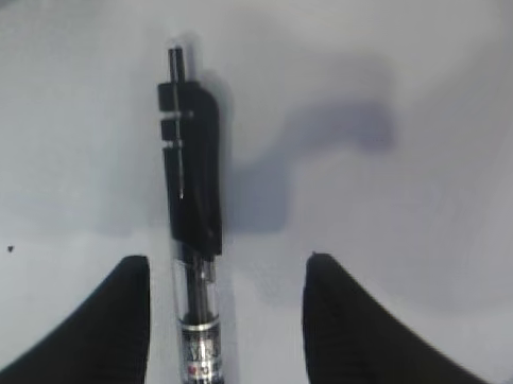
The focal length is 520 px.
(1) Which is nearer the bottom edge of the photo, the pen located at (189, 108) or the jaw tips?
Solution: The jaw tips
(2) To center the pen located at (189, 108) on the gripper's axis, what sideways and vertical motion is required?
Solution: Left by 1.0 centimetres, up by 3.4 centimetres
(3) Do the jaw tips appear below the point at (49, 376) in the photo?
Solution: No
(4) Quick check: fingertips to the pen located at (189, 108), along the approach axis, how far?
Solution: 3.3 centimetres
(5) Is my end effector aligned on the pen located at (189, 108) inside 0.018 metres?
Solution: No
